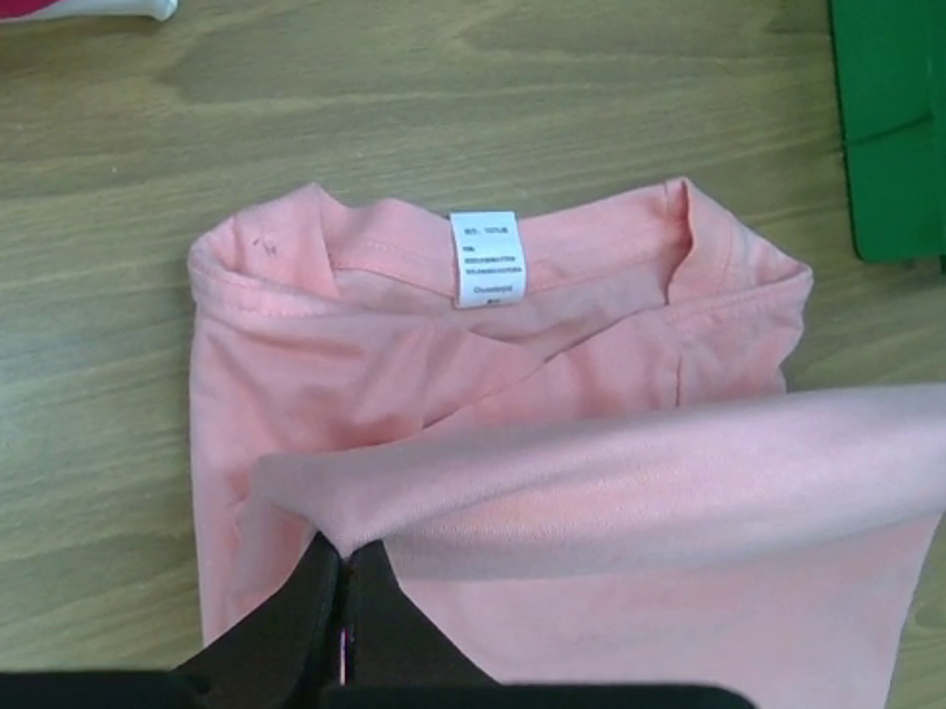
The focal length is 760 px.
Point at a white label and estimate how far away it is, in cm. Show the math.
Location: (488, 239)
Endpoints: (486, 213), (491, 304)
Size in the image = sqrt((491 - 486)**2 + (304 - 213)**2) = 91 px
Real size ~ 3.3 cm
Depth = focal length * real size / size in the image = 760 * 3.3 / 91 = 27.6 cm
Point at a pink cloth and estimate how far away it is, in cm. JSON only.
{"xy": [592, 480], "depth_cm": 15.9}
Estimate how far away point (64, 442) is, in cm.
24.2
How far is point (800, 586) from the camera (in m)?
0.288
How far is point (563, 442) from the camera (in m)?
0.159
